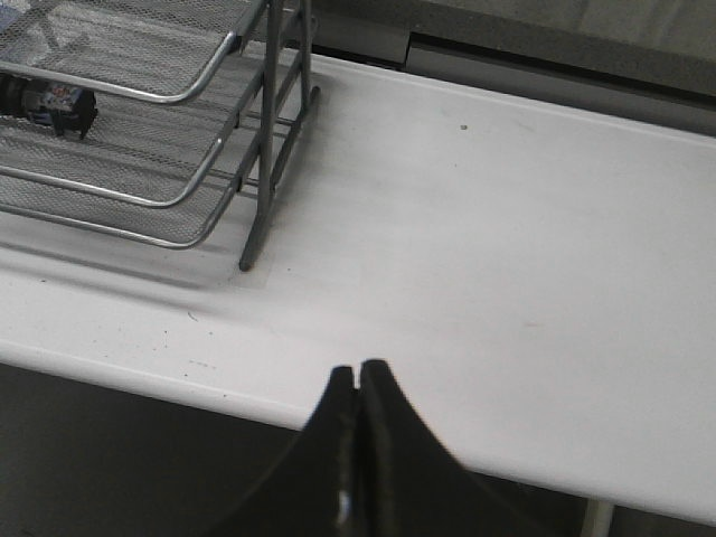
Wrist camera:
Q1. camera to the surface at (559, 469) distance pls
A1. about 379 millimeters

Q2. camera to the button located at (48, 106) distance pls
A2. about 374 millimeters

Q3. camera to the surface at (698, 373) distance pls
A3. about 446 millimeters

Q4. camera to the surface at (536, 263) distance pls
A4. about 504 millimeters

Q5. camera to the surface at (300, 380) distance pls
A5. about 397 millimeters

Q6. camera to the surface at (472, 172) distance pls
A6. about 578 millimeters

